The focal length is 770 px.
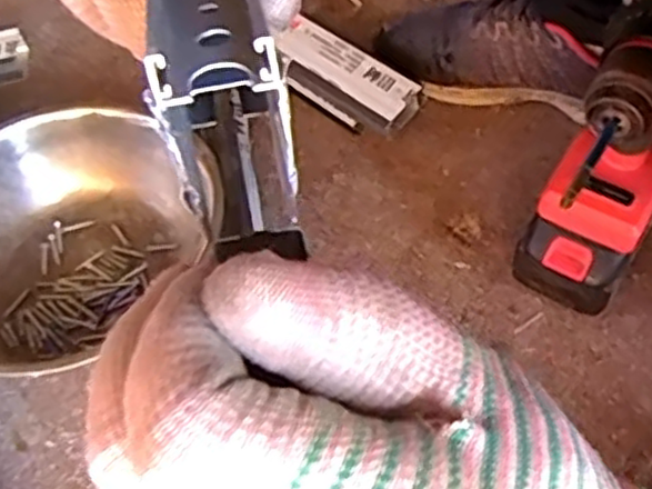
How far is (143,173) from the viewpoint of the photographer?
2.050 feet

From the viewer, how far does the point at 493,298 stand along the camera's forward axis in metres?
0.587

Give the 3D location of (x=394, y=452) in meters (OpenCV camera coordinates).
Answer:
(0.012, 0.036, 0.135)

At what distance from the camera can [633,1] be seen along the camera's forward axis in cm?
40.7

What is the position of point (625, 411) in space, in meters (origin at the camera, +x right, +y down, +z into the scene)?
(0.204, 0.114, 0.530)

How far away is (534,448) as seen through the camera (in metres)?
0.152

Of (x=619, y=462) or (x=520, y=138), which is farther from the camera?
(x=520, y=138)

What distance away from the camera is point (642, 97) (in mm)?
373

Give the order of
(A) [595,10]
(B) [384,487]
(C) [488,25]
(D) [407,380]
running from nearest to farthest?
(B) [384,487], (D) [407,380], (A) [595,10], (C) [488,25]

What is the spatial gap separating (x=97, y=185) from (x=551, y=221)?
36.0cm

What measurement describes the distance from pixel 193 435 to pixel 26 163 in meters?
0.553

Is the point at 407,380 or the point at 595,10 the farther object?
the point at 595,10

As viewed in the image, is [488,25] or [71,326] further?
[488,25]

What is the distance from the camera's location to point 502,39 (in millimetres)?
651

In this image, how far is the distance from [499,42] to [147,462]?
593mm

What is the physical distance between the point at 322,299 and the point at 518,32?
0.554 m

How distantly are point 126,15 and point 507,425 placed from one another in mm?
164

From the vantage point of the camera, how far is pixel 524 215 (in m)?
0.629

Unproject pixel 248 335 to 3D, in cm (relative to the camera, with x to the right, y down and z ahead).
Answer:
(-1.4, 1.6, 13.9)

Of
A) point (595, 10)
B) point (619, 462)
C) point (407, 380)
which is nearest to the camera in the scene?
point (407, 380)

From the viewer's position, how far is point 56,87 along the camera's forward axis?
0.735 meters

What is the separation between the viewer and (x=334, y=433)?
133 mm

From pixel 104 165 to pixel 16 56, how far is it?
0.119 metres
